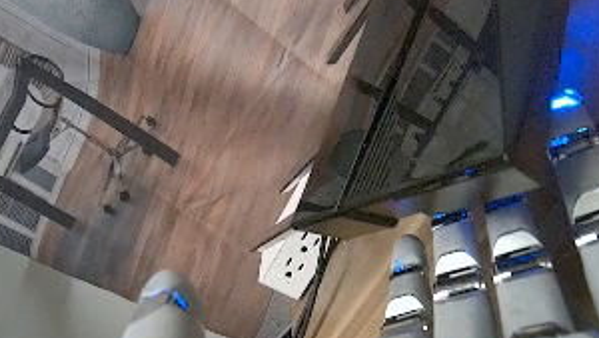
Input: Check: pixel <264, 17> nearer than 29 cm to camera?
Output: No.
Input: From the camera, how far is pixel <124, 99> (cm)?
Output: 50.2 cm.
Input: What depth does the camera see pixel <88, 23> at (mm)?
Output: 466 mm.
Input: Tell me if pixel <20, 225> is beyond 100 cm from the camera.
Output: No.
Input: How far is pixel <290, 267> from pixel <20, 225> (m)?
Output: 0.318 m.
